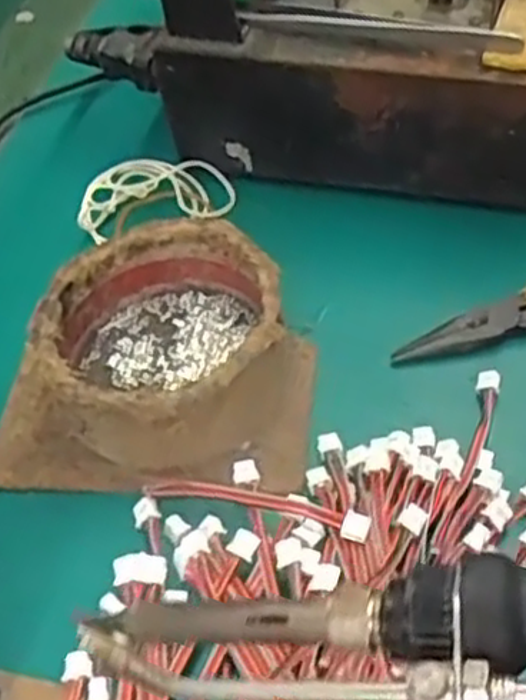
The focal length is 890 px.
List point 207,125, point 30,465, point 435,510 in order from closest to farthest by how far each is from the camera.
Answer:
point 435,510
point 30,465
point 207,125

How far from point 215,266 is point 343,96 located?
0.277ft

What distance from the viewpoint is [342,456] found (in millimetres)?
306

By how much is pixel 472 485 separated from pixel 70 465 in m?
0.137

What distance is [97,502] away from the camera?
1.022 ft

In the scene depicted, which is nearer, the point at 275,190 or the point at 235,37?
the point at 235,37

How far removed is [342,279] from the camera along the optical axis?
413 mm

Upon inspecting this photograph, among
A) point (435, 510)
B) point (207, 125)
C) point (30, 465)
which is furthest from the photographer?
point (207, 125)

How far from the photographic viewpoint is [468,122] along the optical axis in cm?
33.6

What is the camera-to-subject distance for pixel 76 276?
1.072 ft

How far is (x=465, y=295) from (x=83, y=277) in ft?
0.575

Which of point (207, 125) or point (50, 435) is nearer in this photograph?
point (50, 435)

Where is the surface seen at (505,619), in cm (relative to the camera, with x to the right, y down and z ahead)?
(4.4, 4.8, 16.1)

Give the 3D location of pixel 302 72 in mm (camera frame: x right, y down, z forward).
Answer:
(15, -109, 342)

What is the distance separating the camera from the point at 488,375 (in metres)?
0.316

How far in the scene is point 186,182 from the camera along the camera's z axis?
0.401m

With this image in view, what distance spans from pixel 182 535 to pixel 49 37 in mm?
307

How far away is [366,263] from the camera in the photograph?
0.408 m

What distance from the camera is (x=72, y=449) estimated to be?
1.060 ft

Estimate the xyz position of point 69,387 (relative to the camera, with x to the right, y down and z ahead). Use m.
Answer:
(-0.060, 0.011, 0.292)

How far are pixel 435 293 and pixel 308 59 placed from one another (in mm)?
127

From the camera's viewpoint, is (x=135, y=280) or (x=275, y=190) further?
(x=275, y=190)

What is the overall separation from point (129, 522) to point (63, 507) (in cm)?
2.4
